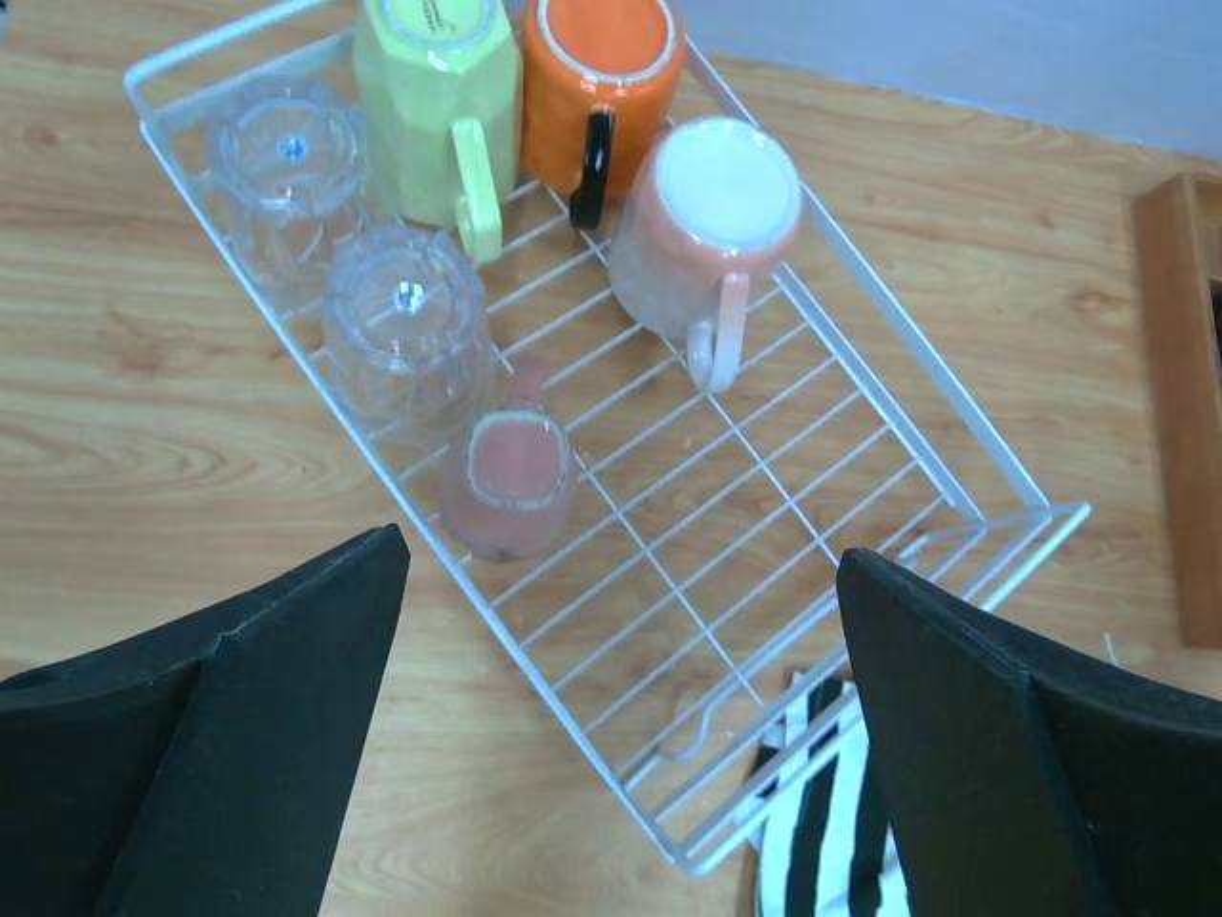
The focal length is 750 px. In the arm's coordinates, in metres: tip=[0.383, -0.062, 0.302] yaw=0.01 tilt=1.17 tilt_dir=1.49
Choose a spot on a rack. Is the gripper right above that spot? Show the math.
Rack: at (676, 610)
Spot straight below the gripper: (514, 638)
Offset right in the image: about 0.094 m
Offset up in the image: about 0.020 m
Image right, in the arm's axes = (cos(yaw), sin(yaw)) = (cos(0.01), sin(0.01)) = (1.000, 0.010)
Image up, in the arm's axes = (-sin(yaw), cos(yaw)) = (-0.010, 1.000)
Move = offset right * image right + offset up * image up = 0.094 * (1.000, 0.010) + 0.020 * (-0.010, 1.000) = (0.094, 0.021) m
Target = tip + move = (0.383, -0.062) + (0.094, 0.021) = (0.477, -0.041) m
Distance to move = sqrt(0.094^2 + 0.021^2) = 0.096 m
Lined up (within 0.02 m)? 0.096 >= 0.02, so no
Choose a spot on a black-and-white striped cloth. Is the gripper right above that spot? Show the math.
Black-and-white striped cloth: at (829, 864)
Spot straight below the gripper: (514, 638)
Offset right in the image: about 0.184 m
Offset up in the image: about -0.119 m
Image right, in the arm's axes = (cos(yaw), sin(yaw)) = (cos(0.01), sin(0.01)) = (1.000, 0.010)
Image up, in the arm's axes = (-sin(yaw), cos(yaw)) = (-0.010, 1.000)
Move = offset right * image right + offset up * image up = 0.184 * (1.000, 0.010) + (-0.119) * (-0.010, 1.000) = (0.185, -0.117) m
Target = tip + move = (0.383, -0.062) + (0.185, -0.117) = (0.568, -0.179) m
Distance to move = sqrt(0.185^2 + (-0.117)^2) = 0.219 m
Lined up (within 0.02 m)? 0.219 >= 0.02, so no
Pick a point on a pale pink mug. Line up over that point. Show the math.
Pale pink mug: at (711, 220)
Spot straight below the gripper: (514, 638)
Offset right in the image: about 0.068 m
Offset up in the image: about 0.183 m
Image right, in the arm's axes = (cos(yaw), sin(yaw)) = (cos(0.01), sin(0.01)) = (1.000, 0.010)
Image up, in the arm's axes = (-sin(yaw), cos(yaw)) = (-0.010, 1.000)
Move = offset right * image right + offset up * image up = 0.068 * (1.000, 0.010) + 0.183 * (-0.010, 1.000) = (0.066, 0.184) m
Target = tip + move = (0.383, -0.062) + (0.066, 0.184) = (0.449, 0.122) m
Distance to move = sqrt(0.066^2 + 0.184^2) = 0.195 m
Lined up before the move (within 0.02 m)? 0.195 >= 0.02, so no
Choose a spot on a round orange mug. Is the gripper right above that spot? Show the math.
Round orange mug: at (600, 62)
Spot straight below the gripper: (514, 638)
Offset right in the image: about 0.013 m
Offset up in the image: about 0.264 m
Image right, in the arm's axes = (cos(yaw), sin(yaw)) = (cos(0.01), sin(0.01)) = (1.000, 0.010)
Image up, in the arm's axes = (-sin(yaw), cos(yaw)) = (-0.010, 1.000)
Move = offset right * image right + offset up * image up = 0.013 * (1.000, 0.010) + 0.264 * (-0.010, 1.000) = (0.010, 0.264) m
Target = tip + move = (0.383, -0.062) + (0.010, 0.264) = (0.393, 0.202) m
Distance to move = sqrt(0.010^2 + 0.264^2) = 0.264 m
Lined up (within 0.02 m)? 0.264 >= 0.02, so no
